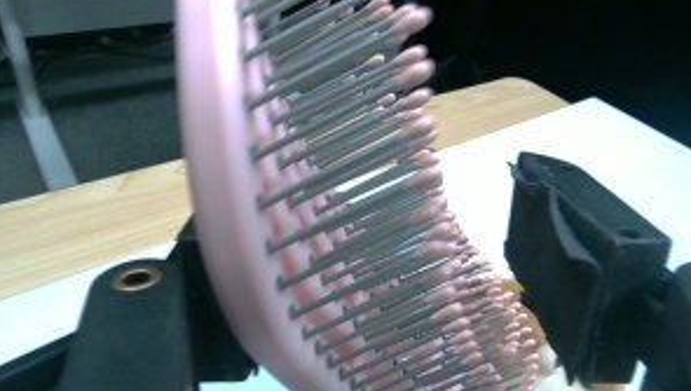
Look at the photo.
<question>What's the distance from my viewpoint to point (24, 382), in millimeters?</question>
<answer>I'd say 69 mm.</answer>
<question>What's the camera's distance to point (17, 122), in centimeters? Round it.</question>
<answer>Approximately 147 cm.</answer>
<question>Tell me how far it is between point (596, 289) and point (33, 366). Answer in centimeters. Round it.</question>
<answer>Just about 8 cm.</answer>
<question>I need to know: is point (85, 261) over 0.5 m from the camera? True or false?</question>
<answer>false</answer>
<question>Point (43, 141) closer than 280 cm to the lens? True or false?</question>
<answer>true</answer>
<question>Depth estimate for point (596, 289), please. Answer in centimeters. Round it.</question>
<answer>Estimated at 8 cm.</answer>
